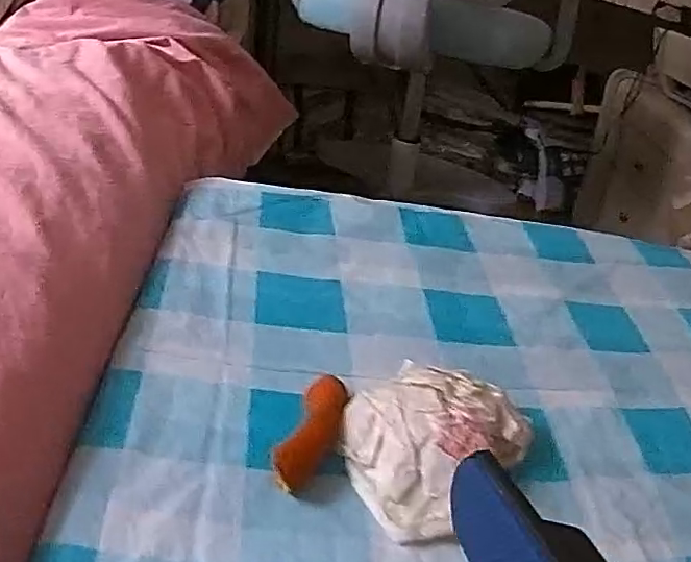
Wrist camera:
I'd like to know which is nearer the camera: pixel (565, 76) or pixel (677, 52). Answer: pixel (677, 52)
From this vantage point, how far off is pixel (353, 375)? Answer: 0.35 metres
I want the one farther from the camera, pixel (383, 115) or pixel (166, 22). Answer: pixel (383, 115)
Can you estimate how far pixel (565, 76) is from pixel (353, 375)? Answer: 1.63 metres
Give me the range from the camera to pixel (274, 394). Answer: 0.33 metres
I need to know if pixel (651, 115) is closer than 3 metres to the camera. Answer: yes
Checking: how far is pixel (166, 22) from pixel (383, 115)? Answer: 0.90 metres
